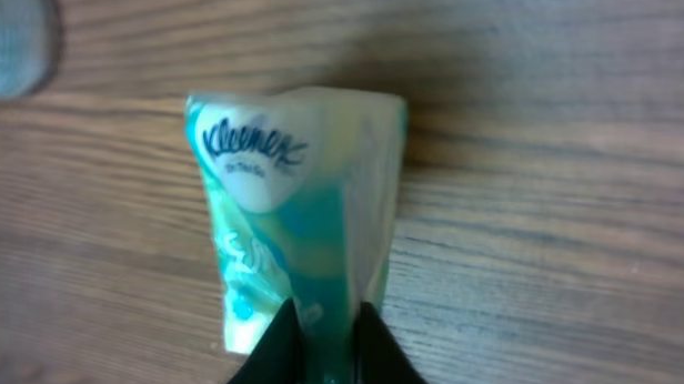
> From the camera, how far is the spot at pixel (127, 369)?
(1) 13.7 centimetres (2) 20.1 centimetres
2
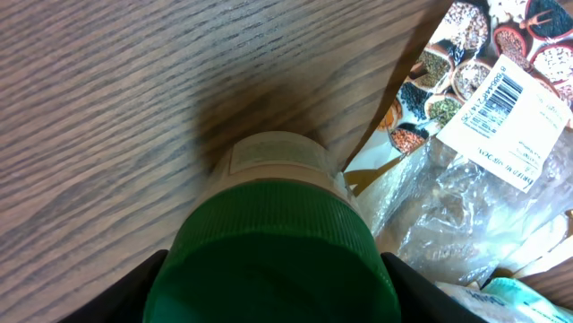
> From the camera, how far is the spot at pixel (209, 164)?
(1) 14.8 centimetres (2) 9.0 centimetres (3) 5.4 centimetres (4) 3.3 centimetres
1
